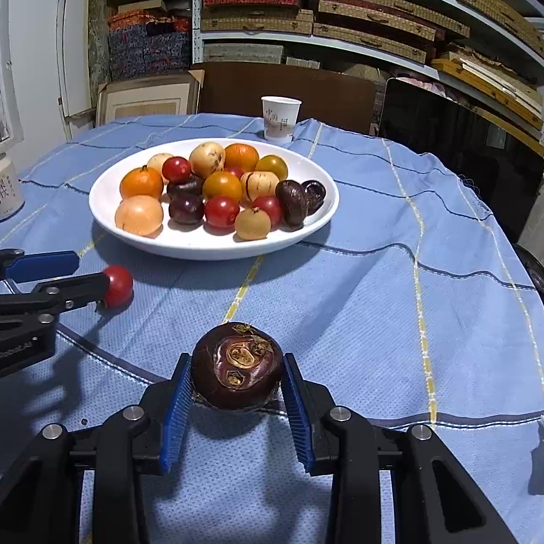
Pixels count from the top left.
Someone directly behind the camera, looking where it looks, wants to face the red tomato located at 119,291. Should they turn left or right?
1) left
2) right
1
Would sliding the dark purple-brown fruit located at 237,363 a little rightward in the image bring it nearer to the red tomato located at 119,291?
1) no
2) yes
1
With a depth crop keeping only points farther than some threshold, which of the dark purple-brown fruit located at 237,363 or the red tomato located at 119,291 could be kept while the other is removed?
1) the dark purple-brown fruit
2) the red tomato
2
